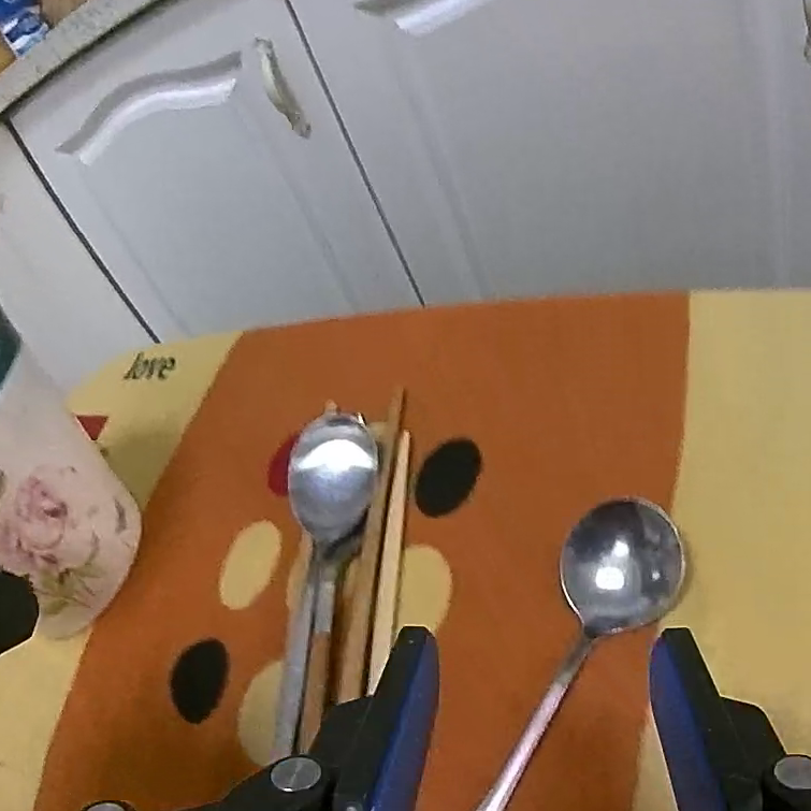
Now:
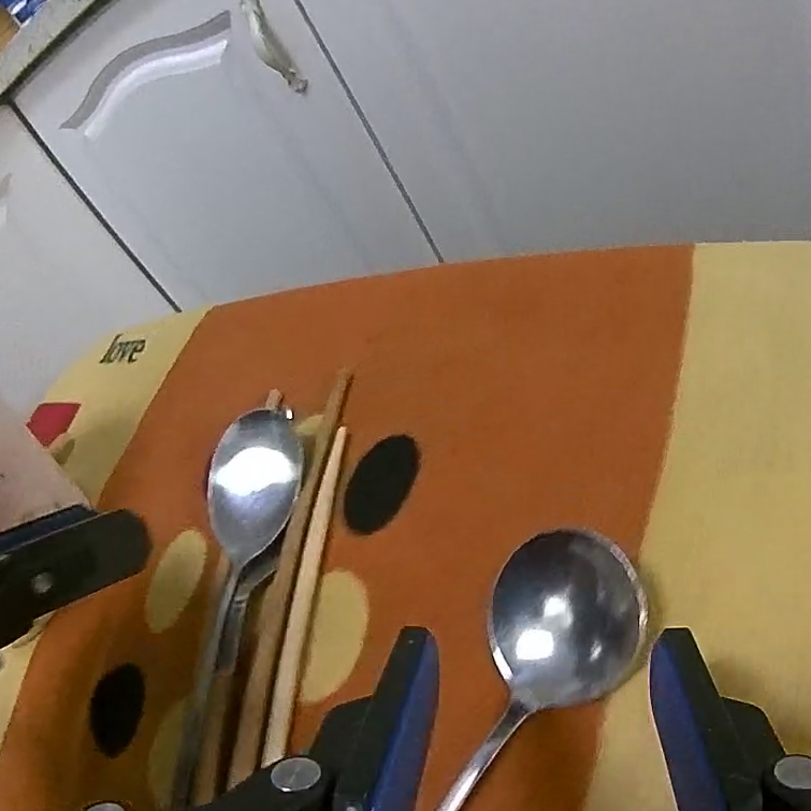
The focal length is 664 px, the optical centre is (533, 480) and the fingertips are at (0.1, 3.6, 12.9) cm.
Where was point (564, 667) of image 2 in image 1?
[633, 594]
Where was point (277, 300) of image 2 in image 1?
[315, 327]
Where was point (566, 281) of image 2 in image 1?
[588, 319]
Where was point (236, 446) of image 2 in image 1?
[315, 444]
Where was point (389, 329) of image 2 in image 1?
[434, 353]
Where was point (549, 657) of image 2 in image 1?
[620, 588]
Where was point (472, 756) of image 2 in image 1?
[552, 681]
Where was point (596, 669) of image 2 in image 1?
[656, 597]
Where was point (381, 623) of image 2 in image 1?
[463, 587]
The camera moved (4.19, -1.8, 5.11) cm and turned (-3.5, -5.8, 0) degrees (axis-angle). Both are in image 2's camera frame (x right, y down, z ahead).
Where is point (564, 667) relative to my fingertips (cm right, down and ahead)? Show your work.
Same point in image 1: (633, 594)
Lens distortion: small
Without the rotation = (633, 594) rotated by (3.5, 5.8, 0) degrees = (702, 555)
Disparity in x = 702 - 564 = 138 px
Pixels from centre = 702 - 533 = 169 px
Depth = (focal length × move right - pixels from centre × move ahead) / disparity = (664 × 4.19 - 169 × 5.11) / 138 = (2782.16 - 863.59) / 138 = 1918.57 / 138 = 13.9 cm
Right of the camera = (x - centre x) × depth / focal length = (564 - 533) × 13.9 / 664 = 0.6 cm
Down from the camera = (y - centre y) × depth / focal length = (667 - 480) × 13.9 / 664 = 3.9 cm
Offset = (right, down, depth) - fingertips = (0.6, 3.9, 13.9) - (0.1, 3.6, 12.9) = (0.5, 0.3, 1.0) cm
Would closing now pinch that exact spot? maybe
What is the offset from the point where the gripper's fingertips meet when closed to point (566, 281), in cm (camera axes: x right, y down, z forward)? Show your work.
Same point in image 1: (588, 319)
Lens distortion: small
Without the rotation = (588, 319) rotated by (3.5, 5.8, 0) degrees = (658, 273)
Disparity in x = 658 - 566 = 92 px
Pixels from centre = 658 - 533 = 125 px
Depth = (focal length × move right - pixels from centre × move ahead) / disparity = (664 × 4.19 - 125 × 5.11) / 92 = (2782.16 - 638.75) / 92 = 2143.41 / 92 = 23.3 cm
Right of the camera ≈ 1.2 cm
Down from the camera ≈ -7.2 cm
Offset = (right, down, depth) - fingertips = (1.2, -7.2, 23.3) - (0.1, 3.6, 12.9) = (1.1, -10.8, 10.4) cm
Would closing now pinch that exact spot? no
